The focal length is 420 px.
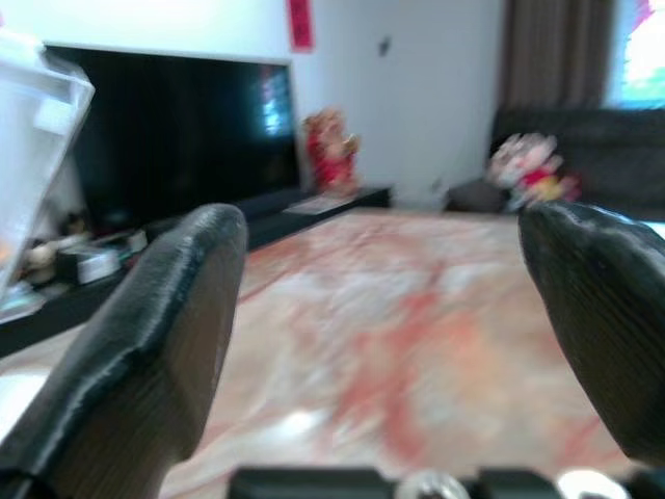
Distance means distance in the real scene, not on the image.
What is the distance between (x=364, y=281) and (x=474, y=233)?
1.020ft

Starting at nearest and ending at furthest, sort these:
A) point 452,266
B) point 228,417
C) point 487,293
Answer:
1. point 228,417
2. point 487,293
3. point 452,266

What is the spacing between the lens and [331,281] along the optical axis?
0.609 metres

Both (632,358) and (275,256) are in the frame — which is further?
(275,256)

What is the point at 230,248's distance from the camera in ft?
0.275

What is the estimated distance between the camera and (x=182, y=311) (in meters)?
0.064

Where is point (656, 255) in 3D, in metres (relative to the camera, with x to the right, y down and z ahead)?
(0.050, 0.002, 0.064)

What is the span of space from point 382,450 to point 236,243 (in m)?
0.261

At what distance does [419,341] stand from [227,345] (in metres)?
0.370

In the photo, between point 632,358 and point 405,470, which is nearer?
point 632,358

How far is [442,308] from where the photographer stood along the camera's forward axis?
19.62 inches

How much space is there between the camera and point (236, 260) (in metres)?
0.091

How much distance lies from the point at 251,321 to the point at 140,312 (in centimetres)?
46.0

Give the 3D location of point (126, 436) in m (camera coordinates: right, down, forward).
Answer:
(-0.029, 0.027, 0.060)

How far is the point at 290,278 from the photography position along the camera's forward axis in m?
0.634

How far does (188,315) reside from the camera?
2.58 inches

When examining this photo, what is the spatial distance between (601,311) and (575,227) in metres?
0.017

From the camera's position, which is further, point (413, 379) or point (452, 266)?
point (452, 266)

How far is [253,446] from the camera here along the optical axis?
313mm

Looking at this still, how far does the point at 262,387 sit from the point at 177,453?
1.061ft

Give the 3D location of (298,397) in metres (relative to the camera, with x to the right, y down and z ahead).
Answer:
(-0.025, 0.131, 0.362)

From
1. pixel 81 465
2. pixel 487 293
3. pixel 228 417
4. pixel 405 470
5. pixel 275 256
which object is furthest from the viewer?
pixel 275 256

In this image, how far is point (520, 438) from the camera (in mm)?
298
